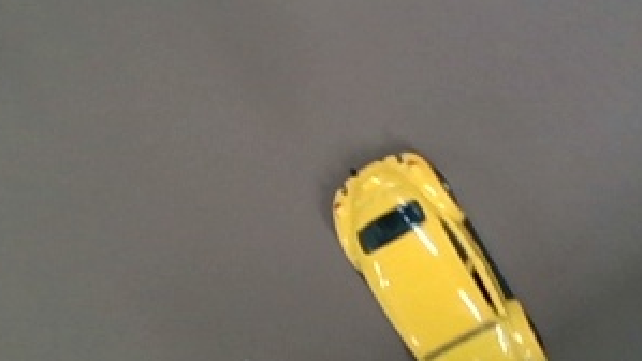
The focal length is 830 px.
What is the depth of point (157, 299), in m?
0.339
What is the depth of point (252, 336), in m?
0.341
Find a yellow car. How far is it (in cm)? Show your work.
Pixel: (406, 235)
Endpoints: (385, 312), (485, 252)
Size in pixels = √((485 − 385)² + (312 − 252)²) = 117 px
Actual size ≈ 4.4 cm
Depth = focal length × actual size / size in pixels = 830 × 4.4 / 117 = 31.2 cm
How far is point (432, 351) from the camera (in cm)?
30.8
